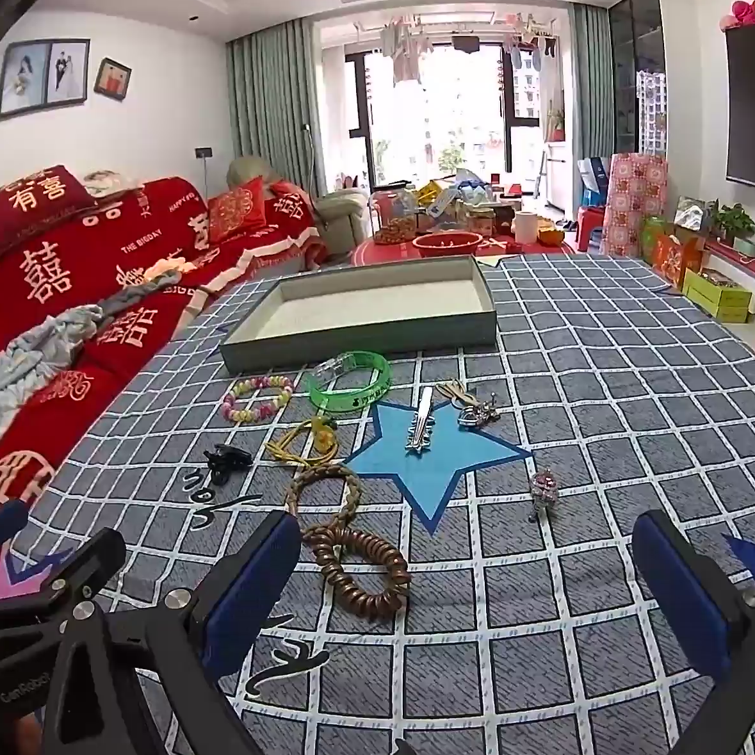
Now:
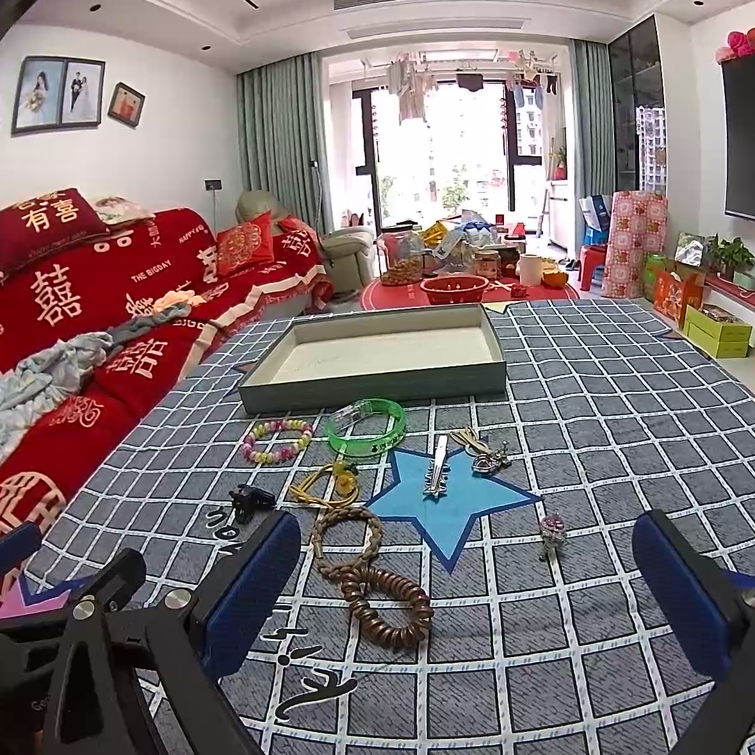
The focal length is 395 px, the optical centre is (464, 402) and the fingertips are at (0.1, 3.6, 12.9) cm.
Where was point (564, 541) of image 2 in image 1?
[556, 500]
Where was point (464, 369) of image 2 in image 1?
[452, 320]
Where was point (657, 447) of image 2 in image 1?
[656, 402]
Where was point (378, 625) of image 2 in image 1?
[352, 591]
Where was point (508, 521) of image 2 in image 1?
[495, 478]
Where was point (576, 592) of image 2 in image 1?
[568, 556]
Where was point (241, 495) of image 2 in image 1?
[217, 456]
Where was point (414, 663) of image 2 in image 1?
[390, 633]
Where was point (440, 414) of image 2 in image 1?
[426, 365]
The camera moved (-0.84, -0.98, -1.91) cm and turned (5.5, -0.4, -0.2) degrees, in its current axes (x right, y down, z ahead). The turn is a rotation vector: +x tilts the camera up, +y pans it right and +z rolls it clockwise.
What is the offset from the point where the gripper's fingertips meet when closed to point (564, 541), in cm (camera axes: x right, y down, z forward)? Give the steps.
Same point in image 1: (556, 500)
Lens distortion: small
Without the rotation = (556, 500) rotated by (-5.5, 0.4, 0.2) degrees = (561, 542)
Disparity in x = 561 - 564 = -3 px, too small to triangulate
Depth by eye: about 23.7 cm
Right of the camera: about 6.4 cm
Down from the camera: about 8.9 cm
Offset = (right, down, depth) - fingertips = (6.4, 8.9, 23.7) - (0.1, 3.6, 12.9) = (6.3, 5.3, 10.8) cm
Between the fingers? no
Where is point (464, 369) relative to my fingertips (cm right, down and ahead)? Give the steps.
Same point in image 1: (452, 320)
Lens distortion: too large to triangulate
Depth by eye: about 38.7 cm
Right of the camera = (x - centre x) * depth / focal length = (464 - 464) * 38.7 / 395 = 0.0 cm
Down from the camera = (y - centre y) * depth / focal length = (369 - 402) * 38.7 / 395 = -3.2 cm
Offset = (right, down, depth) - fingertips = (0.0, -3.2, 38.7) - (0.1, 3.6, 12.9) = (-0.1, -6.8, 25.8) cm
Between the fingers? no
